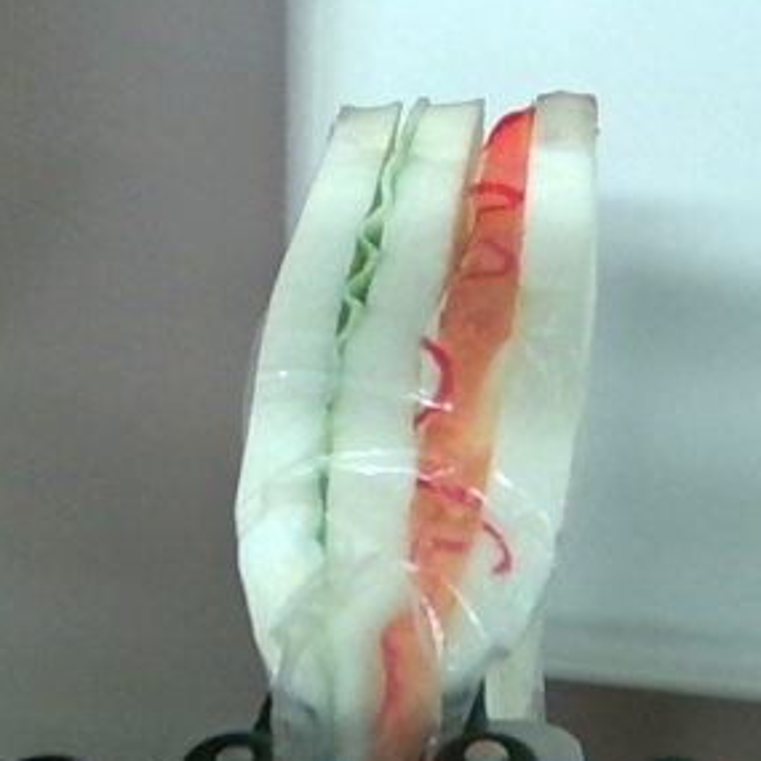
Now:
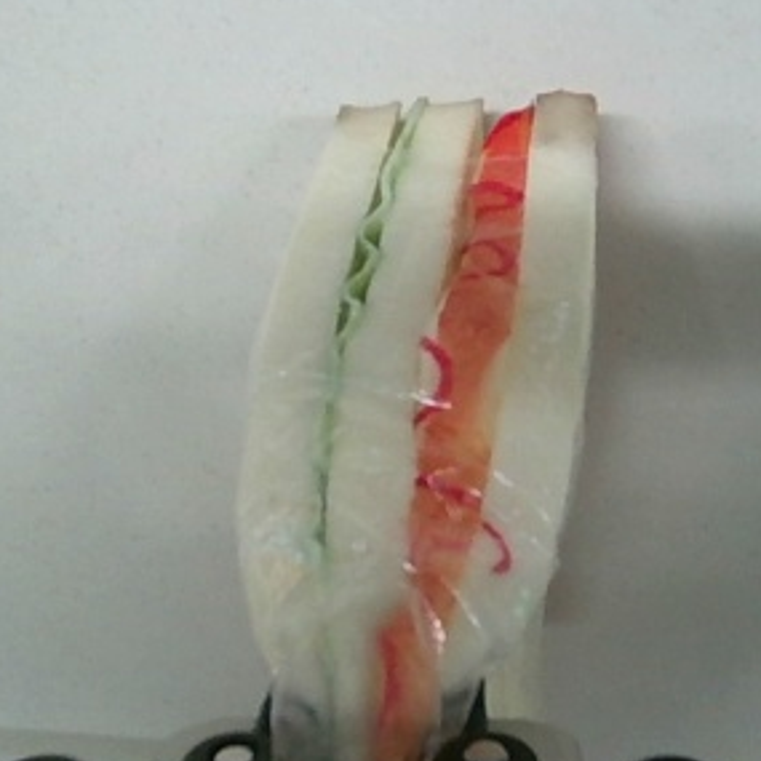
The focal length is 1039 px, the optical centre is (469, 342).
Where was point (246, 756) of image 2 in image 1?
on the gripper
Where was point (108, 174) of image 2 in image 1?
[648, 256]
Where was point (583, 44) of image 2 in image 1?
out of view
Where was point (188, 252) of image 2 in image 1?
[692, 306]
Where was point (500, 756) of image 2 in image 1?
on the gripper
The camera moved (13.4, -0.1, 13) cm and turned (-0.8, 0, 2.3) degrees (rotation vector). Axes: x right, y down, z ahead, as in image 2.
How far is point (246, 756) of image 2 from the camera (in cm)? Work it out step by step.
Match in image 1: it moves with the camera, so can't triangulate
Depth by eye: about 11.6 cm
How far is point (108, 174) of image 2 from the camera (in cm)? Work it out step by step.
Match in image 1: (648, 256)
Lens distortion: small
Without the rotation = (648, 256) rotated by (0.8, 0, -2.3) degrees = (644, 234)
Disparity in x = 644 - 108 = 536 px
Pixels from centre = 644 - 469 = 175 px
Depth = (focal length * move right - pixels from centre * move ahead) / disparity = (1039 * 13.4 - 175 * 13) / 536 = (13922.6 - 2275) / 536 = 11647.6 / 536 = 21.7 cm
